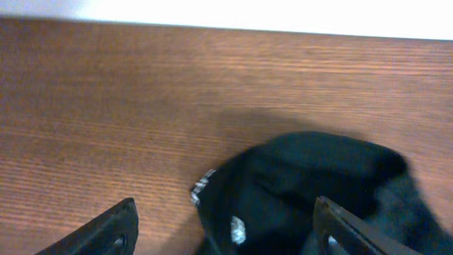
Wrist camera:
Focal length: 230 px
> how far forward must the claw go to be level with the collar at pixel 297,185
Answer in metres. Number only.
0.044
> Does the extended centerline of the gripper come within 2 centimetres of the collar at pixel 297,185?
No
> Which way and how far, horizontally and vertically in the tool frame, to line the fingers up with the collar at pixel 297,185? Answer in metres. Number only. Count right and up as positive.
(0.045, -0.024)
